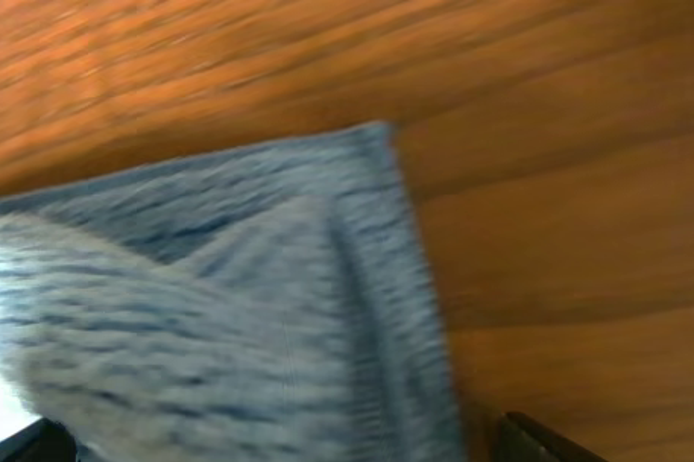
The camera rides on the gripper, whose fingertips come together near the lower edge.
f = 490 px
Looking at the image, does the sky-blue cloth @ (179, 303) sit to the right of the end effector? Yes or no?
no
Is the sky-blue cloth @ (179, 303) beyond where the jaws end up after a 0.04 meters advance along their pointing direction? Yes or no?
no
